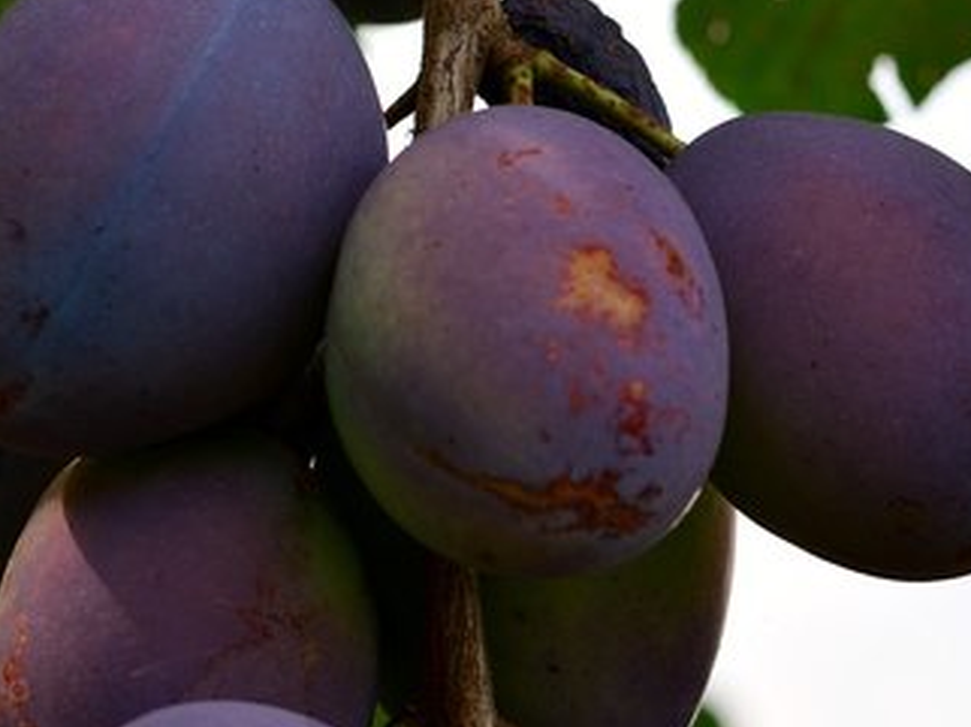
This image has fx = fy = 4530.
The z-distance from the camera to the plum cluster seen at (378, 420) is 38 centimetres.
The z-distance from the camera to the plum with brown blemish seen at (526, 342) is 38 centimetres.
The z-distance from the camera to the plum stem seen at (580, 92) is 42 centimetres.
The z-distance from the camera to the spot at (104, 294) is 39 centimetres.
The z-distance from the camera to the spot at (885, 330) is 41 centimetres.
